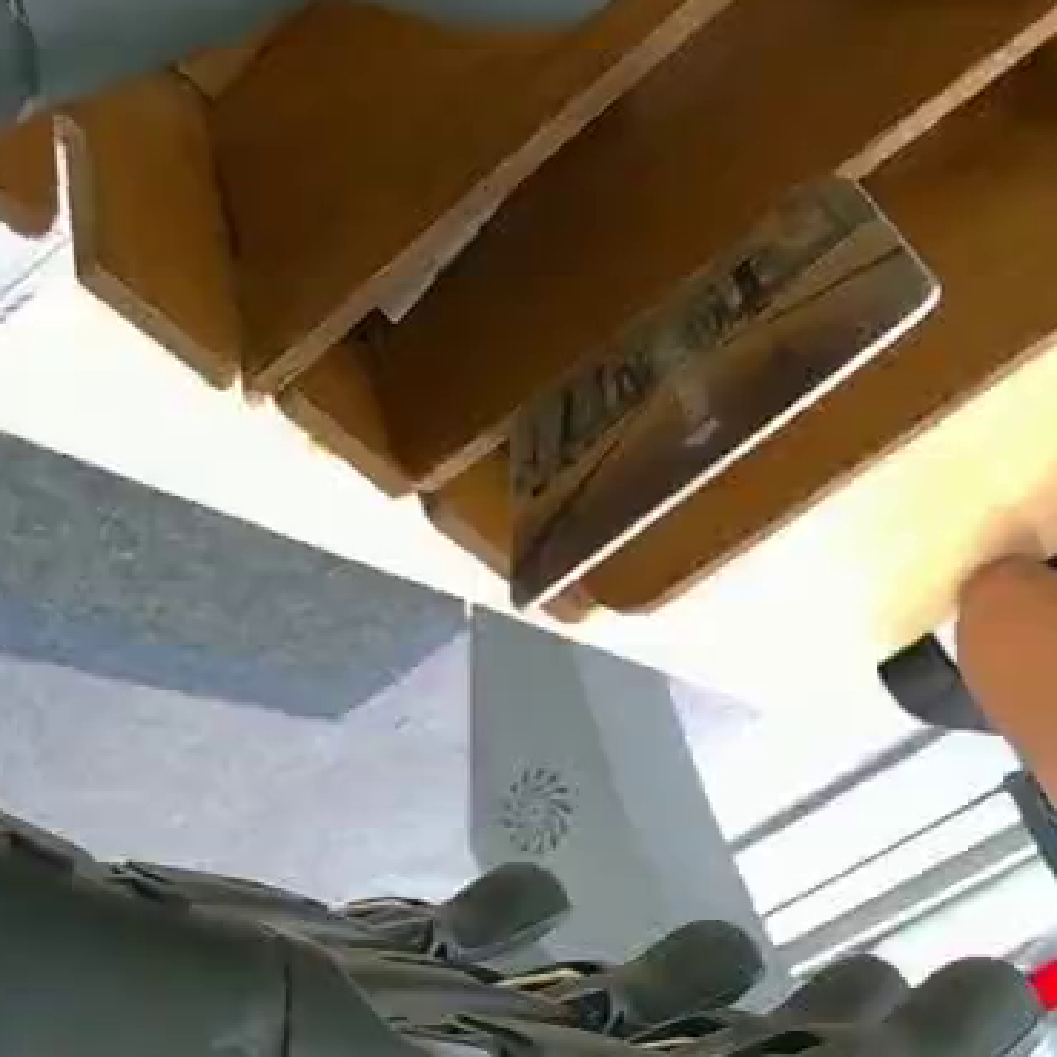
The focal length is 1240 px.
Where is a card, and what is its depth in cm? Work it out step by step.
Pixel: (720, 379)
Endpoints: (513, 517), (896, 225)
Size in pixels = √((896 - 513)² + (517 - 225)²) = 482 px
Physical size ≈ 5.4 cm
Depth = focal length · physical size / size in pixels = 1240 · 5.4 / 482 = 13.9 cm
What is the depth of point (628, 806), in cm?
132.2
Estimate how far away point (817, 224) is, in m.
0.14
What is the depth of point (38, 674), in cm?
177.7
